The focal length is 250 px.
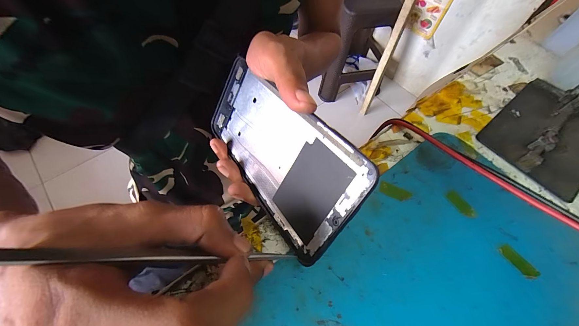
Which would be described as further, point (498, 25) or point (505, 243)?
point (498, 25)

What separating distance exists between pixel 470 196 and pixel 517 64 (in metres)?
0.196

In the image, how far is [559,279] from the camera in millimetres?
159

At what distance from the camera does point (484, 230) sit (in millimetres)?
174

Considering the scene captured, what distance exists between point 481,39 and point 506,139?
4.171ft

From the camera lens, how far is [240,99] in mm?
204

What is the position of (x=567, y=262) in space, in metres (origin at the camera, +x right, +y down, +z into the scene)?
(0.186, 0.067, 0.165)

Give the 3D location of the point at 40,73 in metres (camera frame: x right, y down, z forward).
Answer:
(-0.167, -0.060, 0.165)

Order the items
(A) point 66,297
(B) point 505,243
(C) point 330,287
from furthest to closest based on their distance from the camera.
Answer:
(B) point 505,243, (C) point 330,287, (A) point 66,297

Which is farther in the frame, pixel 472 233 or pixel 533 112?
pixel 533 112

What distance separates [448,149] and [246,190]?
151mm

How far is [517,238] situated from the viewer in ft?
0.560

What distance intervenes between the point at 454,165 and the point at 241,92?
0.593 ft

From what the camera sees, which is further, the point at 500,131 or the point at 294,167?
the point at 500,131

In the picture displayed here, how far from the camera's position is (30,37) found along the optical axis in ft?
0.492

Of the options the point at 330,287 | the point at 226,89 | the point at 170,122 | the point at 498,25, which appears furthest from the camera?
the point at 498,25

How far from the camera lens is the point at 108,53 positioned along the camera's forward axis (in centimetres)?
17.5

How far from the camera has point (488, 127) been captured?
8.77 inches

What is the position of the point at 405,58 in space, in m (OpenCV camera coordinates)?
(0.686, -0.618, 1.456)

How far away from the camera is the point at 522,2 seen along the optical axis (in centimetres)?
98.6

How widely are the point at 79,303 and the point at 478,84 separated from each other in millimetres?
333

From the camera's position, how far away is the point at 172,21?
18.8 centimetres

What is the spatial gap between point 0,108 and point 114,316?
229 millimetres
